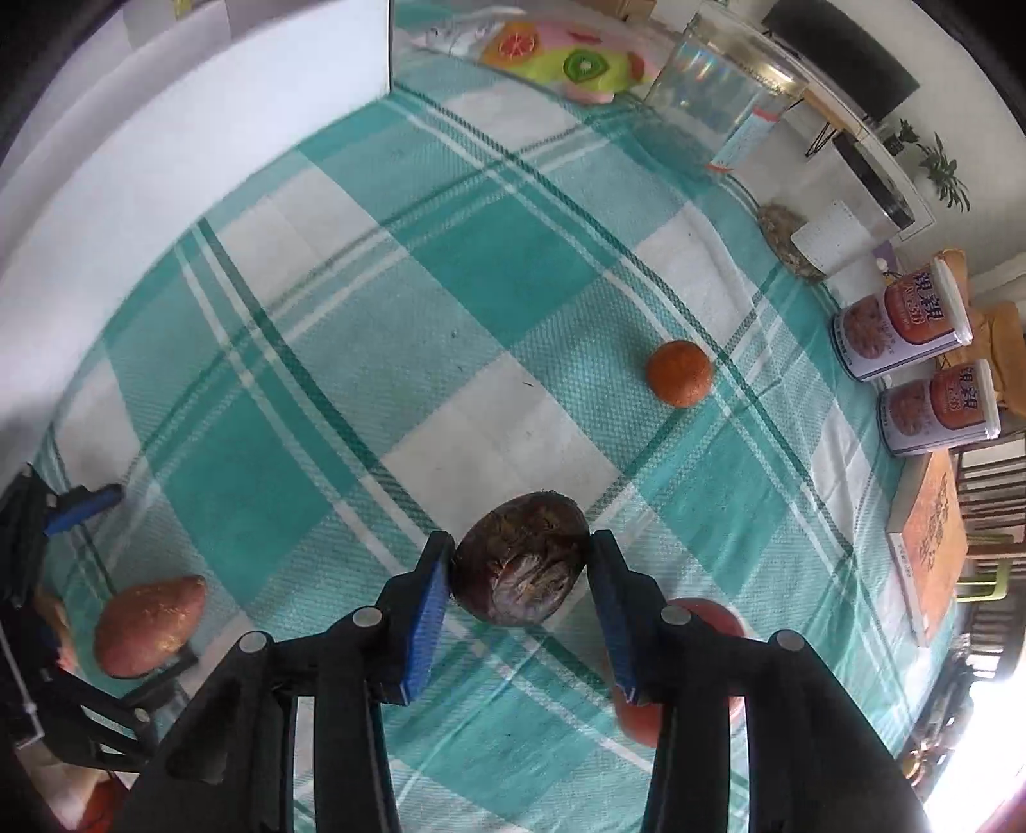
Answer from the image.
Checking the small orange at <678, 371> against the dark wrinkled fruit at <521, 556>, the one with less depth is the dark wrinkled fruit.
The dark wrinkled fruit at <521, 556> measures 3.6 cm across.
